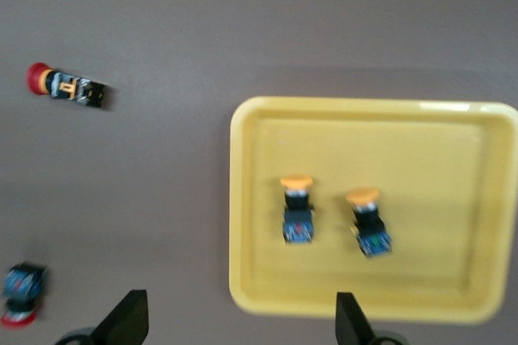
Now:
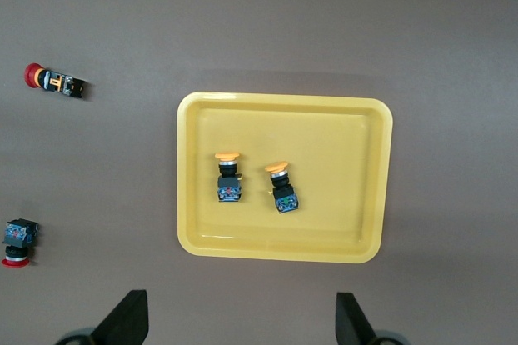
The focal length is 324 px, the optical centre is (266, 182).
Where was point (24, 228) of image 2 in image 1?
[29, 277]
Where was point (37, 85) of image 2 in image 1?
[43, 91]
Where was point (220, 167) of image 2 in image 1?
[286, 196]
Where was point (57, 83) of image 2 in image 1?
[70, 89]
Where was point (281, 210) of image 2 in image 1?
[368, 253]
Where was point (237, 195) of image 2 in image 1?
[310, 234]
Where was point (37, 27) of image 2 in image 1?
[42, 14]
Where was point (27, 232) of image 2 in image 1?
[34, 281]
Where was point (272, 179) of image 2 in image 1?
[357, 213]
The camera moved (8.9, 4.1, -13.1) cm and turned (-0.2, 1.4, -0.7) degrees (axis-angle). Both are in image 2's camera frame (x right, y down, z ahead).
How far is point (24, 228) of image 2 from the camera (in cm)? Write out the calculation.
Match in image 1: (29, 277)
Lens distortion: small
With the camera's turn undone = (29, 277) rotated by (0.2, -1.4, 0.7) degrees = (16, 275)
Shift in y = 275 - 228 = 47 px
Pixels from centre = 275 - 182 = 93 px
Depth = (focal length * move down - pixels from centre * move ahead) / shift = (324 * 4.1 - 93 * (-13.1)) / 47 = (1328.4 - (-1218.3)) / 47 = 2546.7 / 47 = 54.2 cm
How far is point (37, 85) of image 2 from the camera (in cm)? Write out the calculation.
Match in image 1: (43, 91)
Lens distortion: small
With the camera's turn undone = (43, 91) rotated by (0.2, -1.4, 0.7) degrees = (32, 85)
Shift in x = 32 - 37 = -5 px, too small to triangulate
Depth by eye: about 49.7 cm
